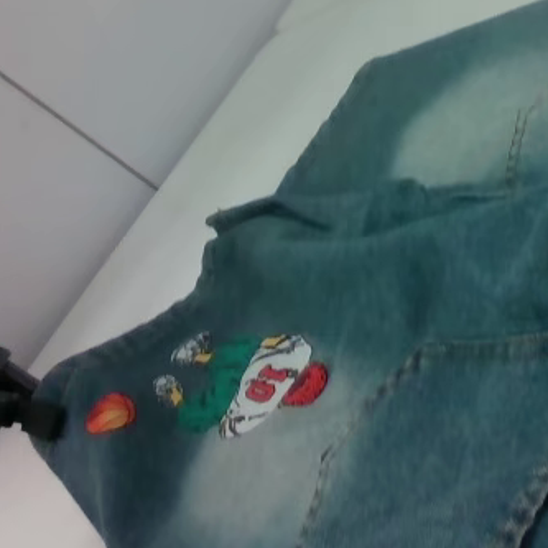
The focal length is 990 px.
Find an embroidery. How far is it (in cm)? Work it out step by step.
Pixel: (112, 413)
Opposite edges: (86, 425), (132, 402)
Span in pixels = sqrt((132 - 86)**2 + (425 - 402)**2) = 51 px
True span ~ 2.5 cm
Distance = focal length * true span / span in pixels = 990 * 2.5 / 51 = 48.5 cm
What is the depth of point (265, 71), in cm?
93.1
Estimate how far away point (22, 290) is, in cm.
88.4
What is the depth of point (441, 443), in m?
0.345
